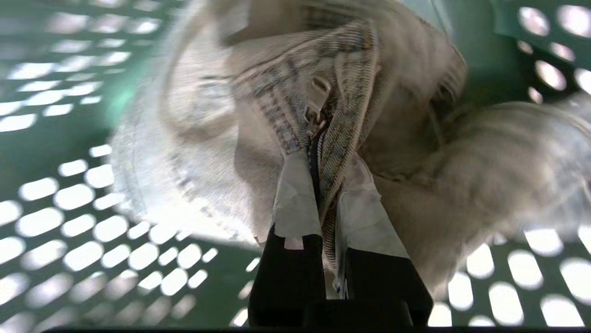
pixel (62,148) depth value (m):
0.232
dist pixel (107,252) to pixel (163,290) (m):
0.059
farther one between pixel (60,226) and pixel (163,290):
pixel (163,290)
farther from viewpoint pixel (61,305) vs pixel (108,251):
pixel (108,251)
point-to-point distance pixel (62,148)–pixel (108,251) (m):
0.089
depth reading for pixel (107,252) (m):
0.235
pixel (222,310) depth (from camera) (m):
0.269
